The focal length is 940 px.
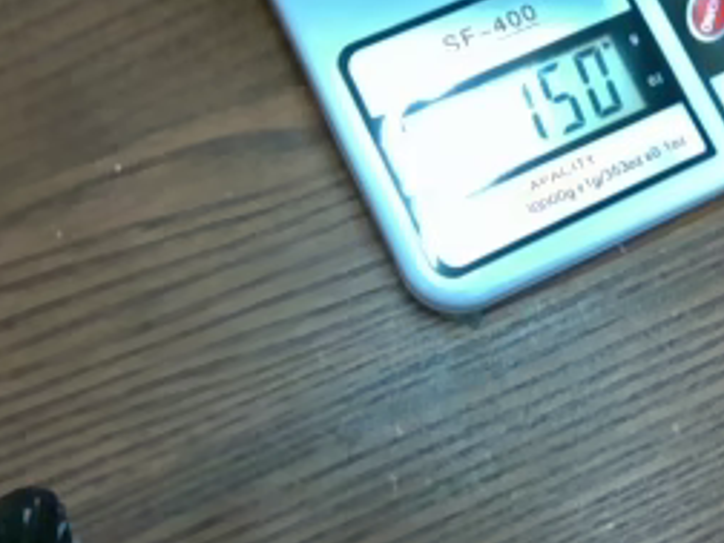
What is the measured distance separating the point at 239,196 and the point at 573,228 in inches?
3.01

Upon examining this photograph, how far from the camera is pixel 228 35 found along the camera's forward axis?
23.1cm

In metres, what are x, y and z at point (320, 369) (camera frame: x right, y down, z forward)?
(-0.008, 0.021, 0.208)

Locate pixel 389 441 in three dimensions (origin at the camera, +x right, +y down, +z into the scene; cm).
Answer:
(0.7, 3.6, 20.3)

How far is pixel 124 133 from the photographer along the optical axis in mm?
227

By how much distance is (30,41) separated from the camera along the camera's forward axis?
0.235 meters

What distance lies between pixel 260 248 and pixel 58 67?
0.217 feet

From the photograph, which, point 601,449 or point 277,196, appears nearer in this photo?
point 601,449

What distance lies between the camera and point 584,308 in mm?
206

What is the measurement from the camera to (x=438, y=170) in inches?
7.85

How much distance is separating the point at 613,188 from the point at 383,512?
8.4cm

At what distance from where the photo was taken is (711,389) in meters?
0.199

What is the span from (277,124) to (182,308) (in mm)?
47

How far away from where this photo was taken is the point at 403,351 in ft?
0.681

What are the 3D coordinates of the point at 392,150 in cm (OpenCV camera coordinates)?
(0.7, -2.6, 20.1)

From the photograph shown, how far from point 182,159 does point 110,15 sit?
0.042 meters

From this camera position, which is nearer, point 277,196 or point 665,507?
point 665,507

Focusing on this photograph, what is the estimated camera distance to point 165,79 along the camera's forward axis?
23.0 centimetres

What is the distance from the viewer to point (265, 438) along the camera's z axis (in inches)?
8.09

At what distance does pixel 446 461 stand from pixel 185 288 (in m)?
0.069
